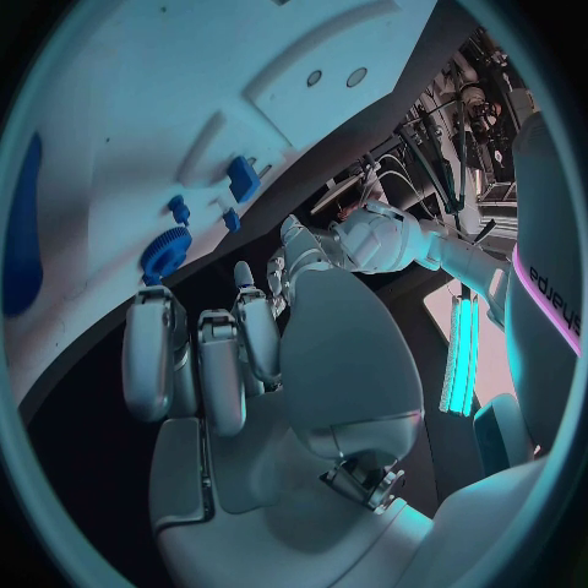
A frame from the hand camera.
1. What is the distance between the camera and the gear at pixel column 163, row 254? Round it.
13 cm
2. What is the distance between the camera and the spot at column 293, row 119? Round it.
11 cm
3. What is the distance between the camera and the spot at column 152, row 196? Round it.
8 cm
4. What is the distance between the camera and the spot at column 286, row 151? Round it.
16 cm
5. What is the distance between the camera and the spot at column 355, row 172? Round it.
136 cm
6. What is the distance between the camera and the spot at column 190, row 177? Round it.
9 cm
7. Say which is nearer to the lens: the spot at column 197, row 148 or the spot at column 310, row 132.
the spot at column 197, row 148
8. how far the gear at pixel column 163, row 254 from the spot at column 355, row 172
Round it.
171 cm
